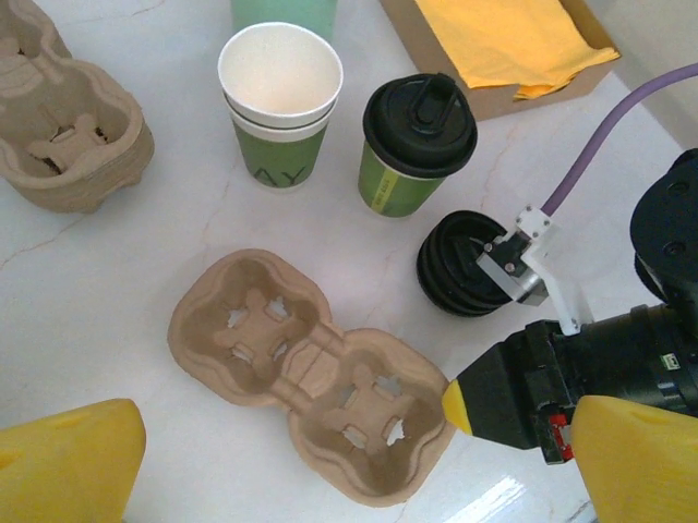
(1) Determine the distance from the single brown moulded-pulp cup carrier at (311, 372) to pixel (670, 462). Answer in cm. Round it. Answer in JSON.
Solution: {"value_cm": 26}
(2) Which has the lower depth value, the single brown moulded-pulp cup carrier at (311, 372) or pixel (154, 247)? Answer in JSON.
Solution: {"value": "single brown moulded-pulp cup carrier at (311, 372)"}
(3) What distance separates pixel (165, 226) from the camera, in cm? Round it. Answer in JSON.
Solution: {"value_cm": 38}
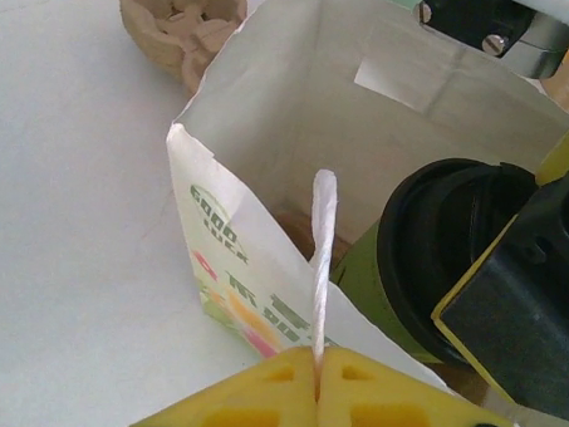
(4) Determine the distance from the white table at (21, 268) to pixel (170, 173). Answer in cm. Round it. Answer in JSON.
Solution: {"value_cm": 14}
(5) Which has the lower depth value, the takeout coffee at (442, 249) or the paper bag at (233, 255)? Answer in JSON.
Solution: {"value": "takeout coffee"}
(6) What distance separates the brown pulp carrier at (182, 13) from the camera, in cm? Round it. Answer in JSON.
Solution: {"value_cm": 50}
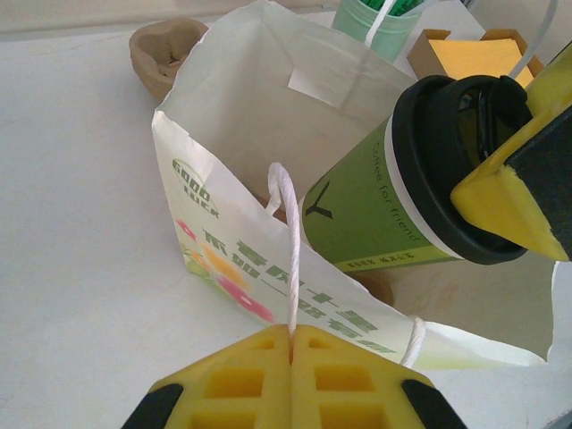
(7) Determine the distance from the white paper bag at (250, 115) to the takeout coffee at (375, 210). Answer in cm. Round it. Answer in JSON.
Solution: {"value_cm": 18}
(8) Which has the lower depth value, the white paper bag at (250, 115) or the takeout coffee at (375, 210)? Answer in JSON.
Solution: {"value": "takeout coffee"}
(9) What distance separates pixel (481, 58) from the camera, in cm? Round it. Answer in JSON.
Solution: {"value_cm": 61}
